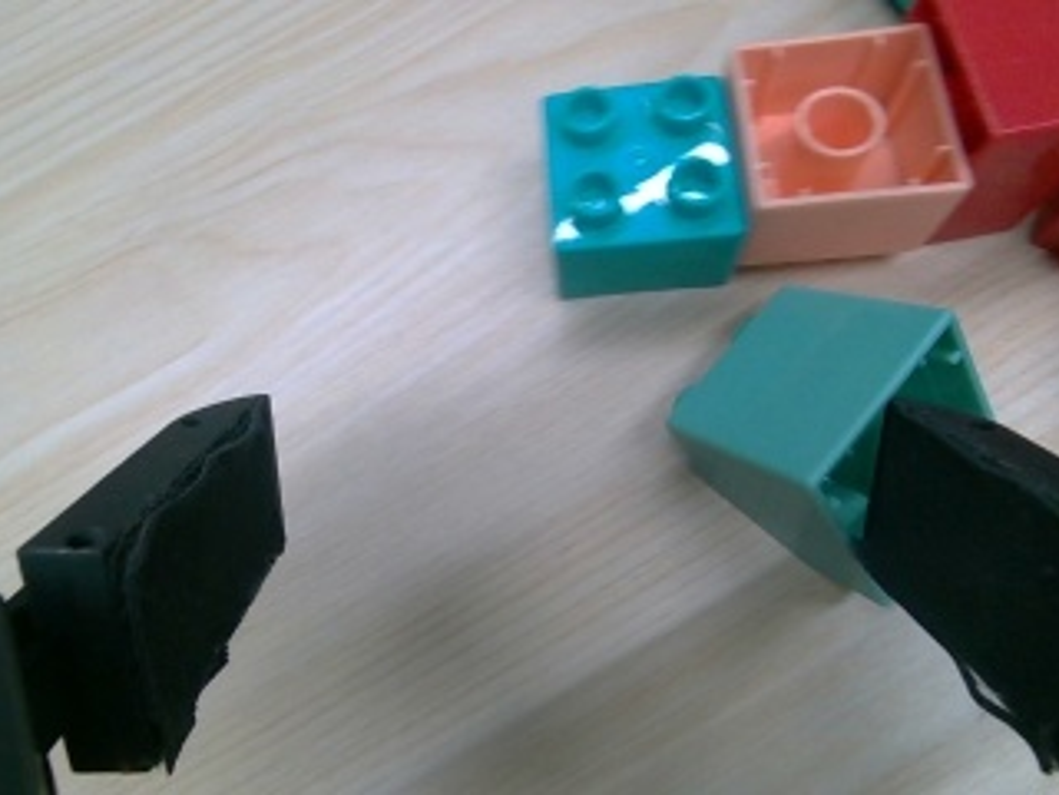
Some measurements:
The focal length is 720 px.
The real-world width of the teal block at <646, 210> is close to 1.2 inches.
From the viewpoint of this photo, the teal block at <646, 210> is 4.7 inches away.
